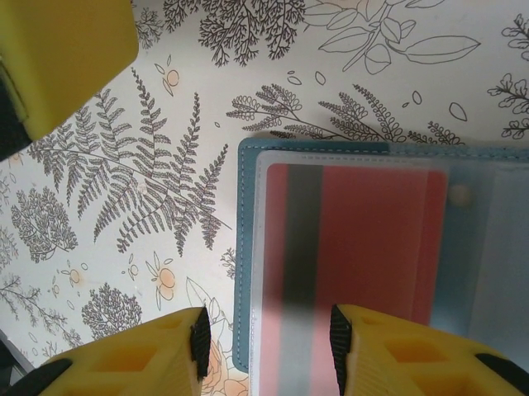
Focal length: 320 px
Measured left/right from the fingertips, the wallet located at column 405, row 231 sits 0.04 m right.
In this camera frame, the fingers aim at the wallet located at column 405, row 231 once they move up.
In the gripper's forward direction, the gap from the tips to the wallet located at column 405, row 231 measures 0.02 m.
